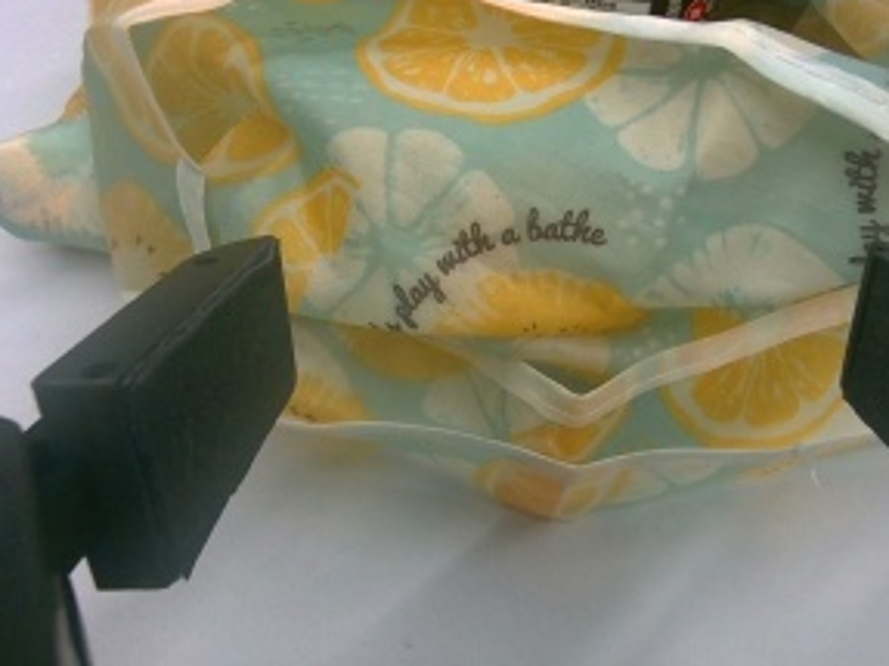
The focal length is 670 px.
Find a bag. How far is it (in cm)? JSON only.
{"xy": [574, 196], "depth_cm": 11.5}
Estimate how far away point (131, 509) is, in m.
0.066
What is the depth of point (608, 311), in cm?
12.1
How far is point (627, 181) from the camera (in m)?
0.115
